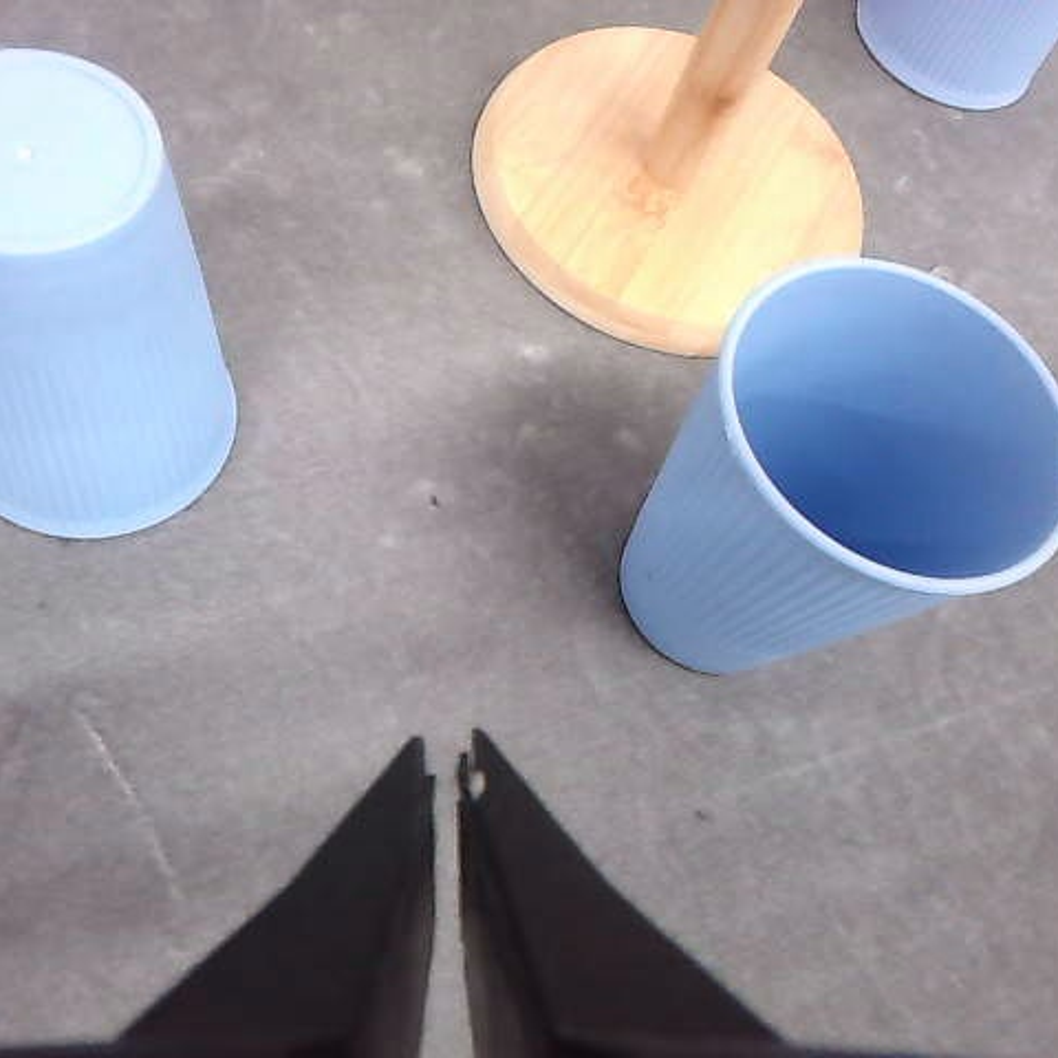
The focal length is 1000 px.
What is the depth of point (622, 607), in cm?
31.1
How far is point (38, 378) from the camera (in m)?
0.231
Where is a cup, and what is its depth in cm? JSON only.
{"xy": [871, 463], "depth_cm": 28.3}
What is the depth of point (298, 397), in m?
0.324
